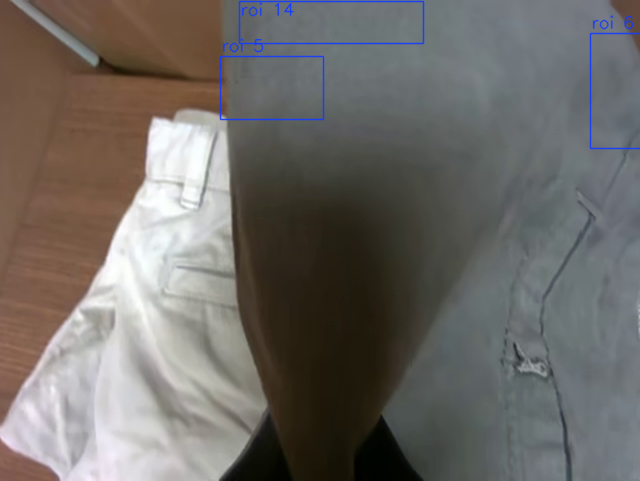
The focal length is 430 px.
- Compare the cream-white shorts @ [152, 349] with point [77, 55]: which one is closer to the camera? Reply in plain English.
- Comparing how far the cream-white shorts @ [152, 349] and point [77, 55] are from the camera, the nearer is the cream-white shorts @ [152, 349].
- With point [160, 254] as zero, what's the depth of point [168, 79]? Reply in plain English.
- Relative to the camera, point [168, 79] is deeper than point [160, 254] by 8.2 cm.
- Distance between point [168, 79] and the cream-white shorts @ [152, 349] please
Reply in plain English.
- The real-world distance between point [168, 79] and the cream-white shorts @ [152, 349] is approximately 22.0 cm.
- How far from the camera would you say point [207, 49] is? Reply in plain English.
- Looking through the camera, point [207, 49] is about 30.7 cm away.
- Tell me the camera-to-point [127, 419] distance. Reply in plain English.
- The depth of point [127, 419] is 25.5 cm.
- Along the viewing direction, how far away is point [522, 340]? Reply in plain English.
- Measured from the camera, point [522, 340] is 23.8 cm away.
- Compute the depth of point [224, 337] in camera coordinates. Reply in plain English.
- Relative to the camera, point [224, 337] sits at a depth of 24.9 cm.
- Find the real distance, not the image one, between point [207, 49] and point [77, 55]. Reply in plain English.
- In the real scene, point [207, 49] and point [77, 55] are separated by 14.6 cm, point to point.
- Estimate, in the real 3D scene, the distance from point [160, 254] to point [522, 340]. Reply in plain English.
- The Euclidean distance from point [160, 254] to point [522, 340] measures 22.0 cm.
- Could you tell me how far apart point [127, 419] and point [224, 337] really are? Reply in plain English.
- The actual distance between point [127, 419] and point [224, 337] is close to 7.8 cm.
